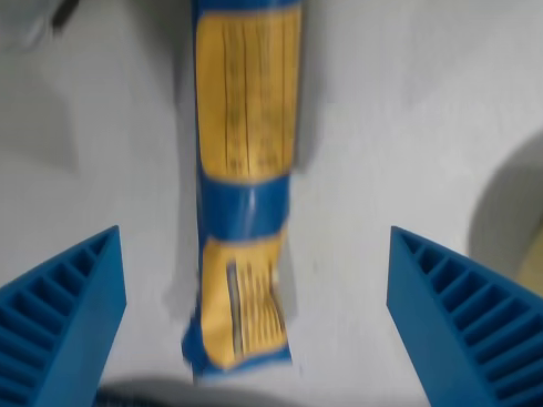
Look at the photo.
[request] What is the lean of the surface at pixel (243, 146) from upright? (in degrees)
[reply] 87 deg
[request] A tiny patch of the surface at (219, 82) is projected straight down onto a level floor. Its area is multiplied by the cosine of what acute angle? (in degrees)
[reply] 21 deg
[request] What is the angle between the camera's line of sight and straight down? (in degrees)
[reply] 20 deg
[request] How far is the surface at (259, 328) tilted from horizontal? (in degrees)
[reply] 21 deg
